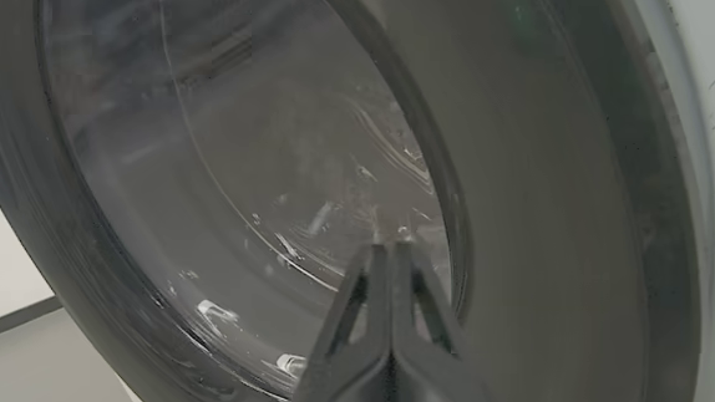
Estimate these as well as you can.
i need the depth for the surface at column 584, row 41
About 5.5 inches.
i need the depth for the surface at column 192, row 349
About 16.8 inches.
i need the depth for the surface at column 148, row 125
About 15.9 inches.
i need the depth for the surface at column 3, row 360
About 54.3 inches.
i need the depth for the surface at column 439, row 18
About 6.4 inches.
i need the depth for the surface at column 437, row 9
About 6.3 inches.
